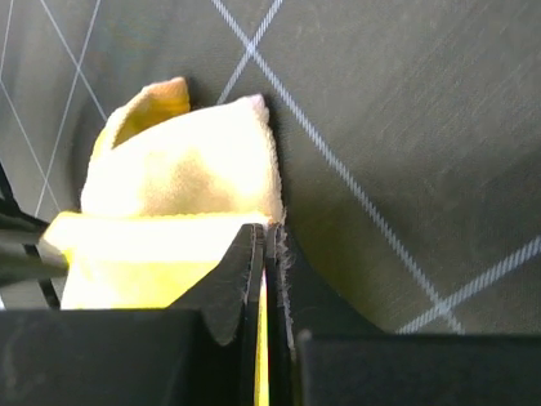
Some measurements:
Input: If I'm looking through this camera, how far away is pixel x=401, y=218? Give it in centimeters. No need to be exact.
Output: Roughly 15 centimeters.
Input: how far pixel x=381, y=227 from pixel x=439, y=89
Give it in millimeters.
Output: About 46 millimeters.
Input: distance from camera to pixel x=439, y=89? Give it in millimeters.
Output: 132 millimeters, roughly.
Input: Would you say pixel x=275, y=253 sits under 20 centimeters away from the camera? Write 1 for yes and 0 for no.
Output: 1
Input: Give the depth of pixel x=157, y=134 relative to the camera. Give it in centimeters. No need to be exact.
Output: Pixel x=157, y=134 sits about 19 centimeters away.
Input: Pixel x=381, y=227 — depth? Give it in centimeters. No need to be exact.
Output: Close to 16 centimeters.
